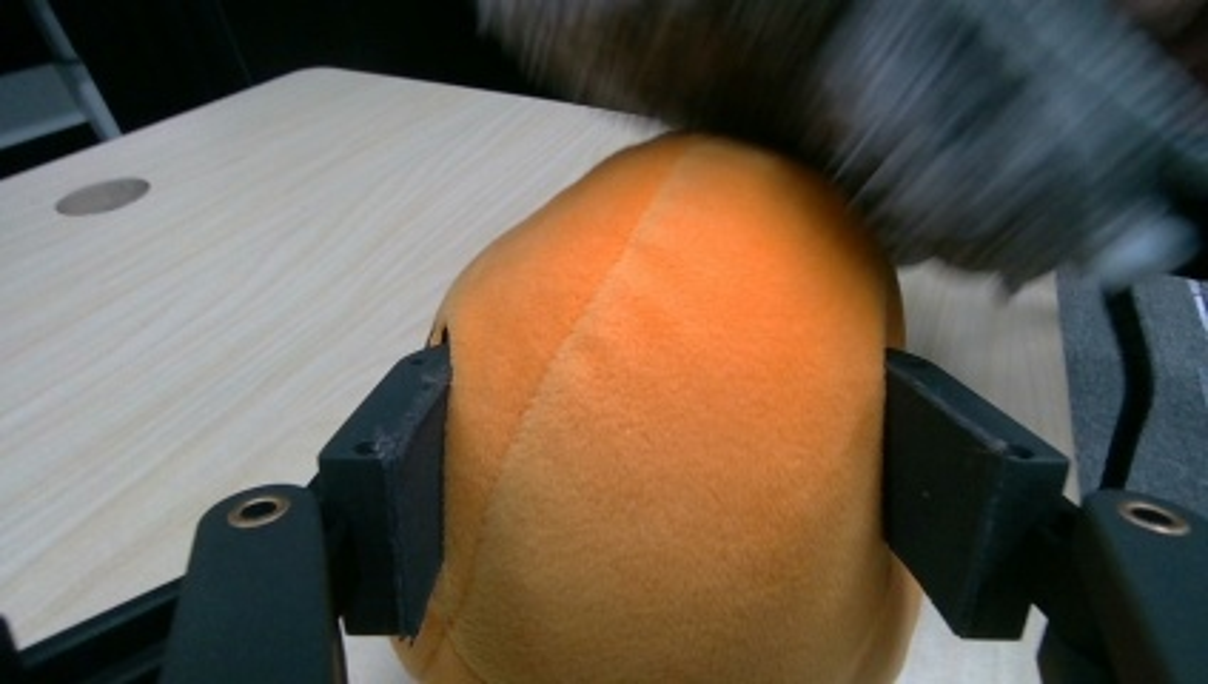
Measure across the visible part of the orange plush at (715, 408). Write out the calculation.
Physical size ≈ 5.9 cm
Opposite edges: (451, 408), (881, 408)
Size in the image = 881 − 451 = 430 px
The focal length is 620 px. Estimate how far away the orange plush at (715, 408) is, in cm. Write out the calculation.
Depth = focal length × physical size / size in the image = 620 × 5.9 / 430 = 8.5 cm
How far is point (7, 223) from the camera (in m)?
0.35
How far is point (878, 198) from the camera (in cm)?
9.6
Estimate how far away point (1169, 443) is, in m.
1.03
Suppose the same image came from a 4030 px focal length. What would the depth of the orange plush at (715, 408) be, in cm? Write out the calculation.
Depth = focal length × physical size / size in the image = 4030 × 5.9 / 430 = 55.3 cm
